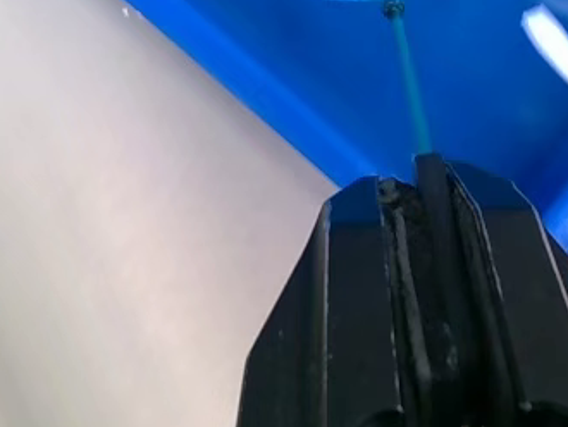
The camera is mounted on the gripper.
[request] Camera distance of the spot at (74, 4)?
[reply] That's 10 in.
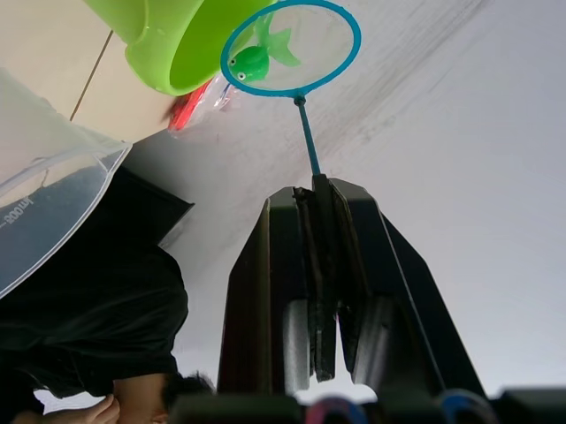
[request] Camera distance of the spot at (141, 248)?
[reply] That's 36 in.
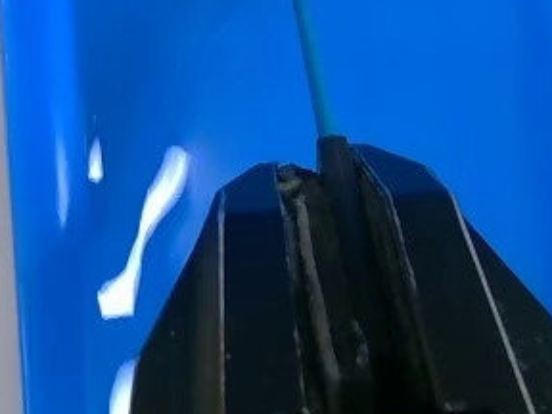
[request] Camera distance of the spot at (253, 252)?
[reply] That's 3 in.
